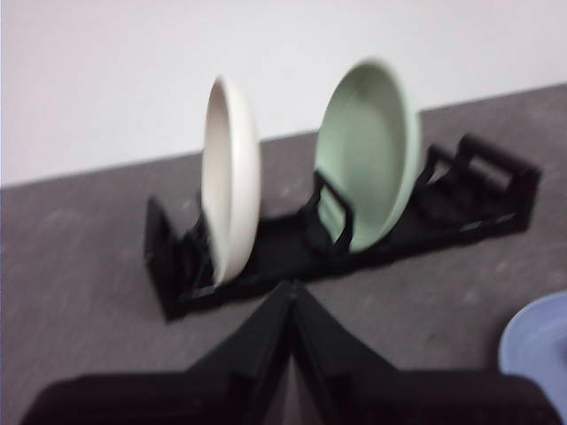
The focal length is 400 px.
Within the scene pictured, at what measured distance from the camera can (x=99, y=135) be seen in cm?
68.3

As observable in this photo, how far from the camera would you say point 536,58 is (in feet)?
2.743

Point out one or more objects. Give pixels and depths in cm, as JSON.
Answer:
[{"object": "plate rack", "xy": [292, 240], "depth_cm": 47.1}]

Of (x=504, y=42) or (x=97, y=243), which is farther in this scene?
(x=504, y=42)

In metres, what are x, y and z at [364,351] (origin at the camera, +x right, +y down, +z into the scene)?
(0.016, 0.030, 0.086)

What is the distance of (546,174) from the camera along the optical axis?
0.554 m

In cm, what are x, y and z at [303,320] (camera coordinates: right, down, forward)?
(0.3, 2.7, 10.1)

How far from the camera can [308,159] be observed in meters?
0.662

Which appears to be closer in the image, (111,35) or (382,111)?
(382,111)

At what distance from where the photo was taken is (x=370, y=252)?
413 mm

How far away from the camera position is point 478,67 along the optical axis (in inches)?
31.91

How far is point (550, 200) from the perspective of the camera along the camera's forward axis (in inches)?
19.64

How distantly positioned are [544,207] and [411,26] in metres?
0.422

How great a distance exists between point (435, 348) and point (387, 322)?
4.4 centimetres

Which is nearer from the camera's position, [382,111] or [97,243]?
[382,111]

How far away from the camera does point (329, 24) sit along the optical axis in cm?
69.1

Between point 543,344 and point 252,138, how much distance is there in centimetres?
27.7

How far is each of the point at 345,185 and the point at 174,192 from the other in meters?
0.279
